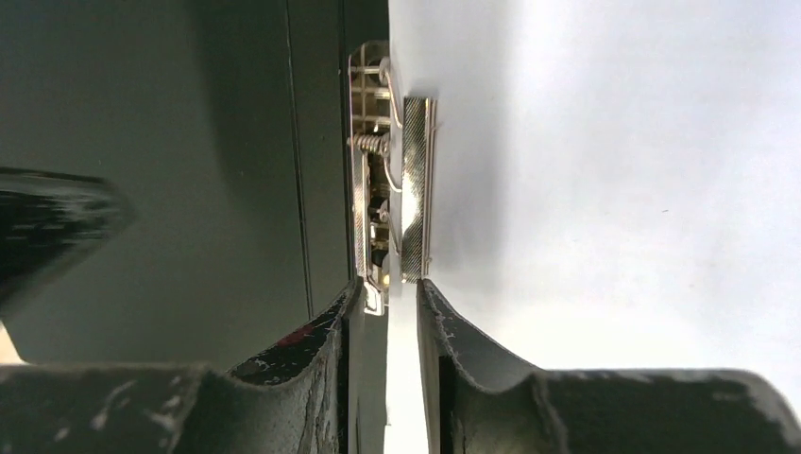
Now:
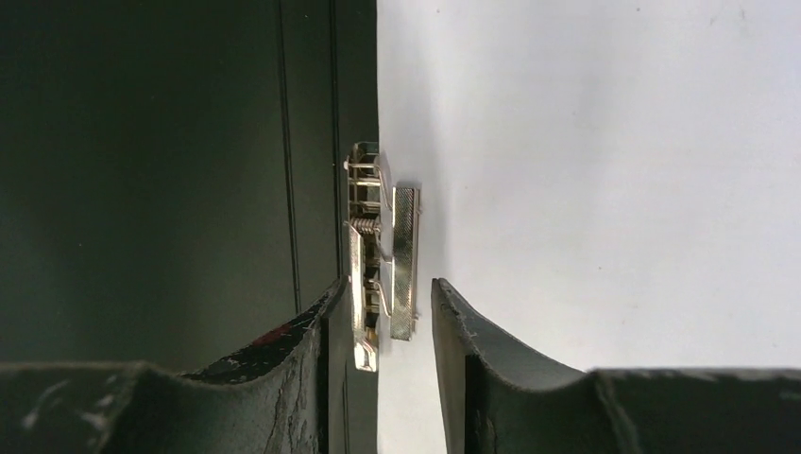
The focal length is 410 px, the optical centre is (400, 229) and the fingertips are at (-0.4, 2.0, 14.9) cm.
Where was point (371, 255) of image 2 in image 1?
[377, 182]
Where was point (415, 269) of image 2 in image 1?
[428, 198]
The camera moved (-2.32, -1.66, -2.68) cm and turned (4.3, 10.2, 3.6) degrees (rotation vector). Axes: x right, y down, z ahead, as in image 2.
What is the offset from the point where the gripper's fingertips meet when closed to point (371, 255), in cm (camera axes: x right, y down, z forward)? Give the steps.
In image 1: (377, 182)
Lens distortion: small
Without the rotation = (377, 182) rotated by (-4.3, -10.2, -3.6) degrees = (301, 216)
Parallax in x = 301 - 371 = -70 px
Pixels from centre = 301 - 400 = -99 px
Depth = (focal length × move right - pixels from centre × move ahead) / parallax = (410 × (-2.32) - (-99) × (-2.68)) / (-70) = (-951.2 - 265.32) / (-70) = -1216.52 / (-70) = 17.4 cm
Right of the camera = (x - centre x) × depth / focal length = (371 - 400) × 17.4 / 410 = -1.2 cm
Down from the camera = (y - centre y) × depth / focal length = (255 - 229) × 17.4 / 410 = 1.1 cm
From the fingertips = (right, down, depth) - fingertips = (-1.2, 1.1, 17.4) - (-0.4, 2.0, 14.9) = (-0.8, -0.9, 2.5) cm
Would the fingertips close on that exact spot? no
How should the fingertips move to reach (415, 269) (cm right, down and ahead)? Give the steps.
In image 1: (428, 198)
Lens distortion: small
Without the rotation = (428, 198) rotated by (-4.3, -10.2, -3.6) degrees = (354, 229)
Parallax in x = 354 - 415 = -61 px
Pixels from centre = 354 - 400 = -46 px
Depth = (focal length × move right - pixels from centre × move ahead) / parallax = (410 × (-2.32) - (-46) × (-2.68)) / (-61) = (-951.2 - 123.28) / (-61) = -1074.48 / (-61) = 17.6 cm
Right of the camera = (x - centre x) × depth / focal length = (415 - 400) × 17.6 / 410 = 0.6 cm
Down from the camera = (y - centre y) × depth / focal length = (269 - 229) × 17.6 / 410 = 1.7 cm
From the fingertips = (right, down, depth) - fingertips = (0.6, 1.7, 17.6) - (-0.4, 2.0, 14.9) = (1.0, -0.3, 2.7) cm
Would the fingertips close on that exact spot? no
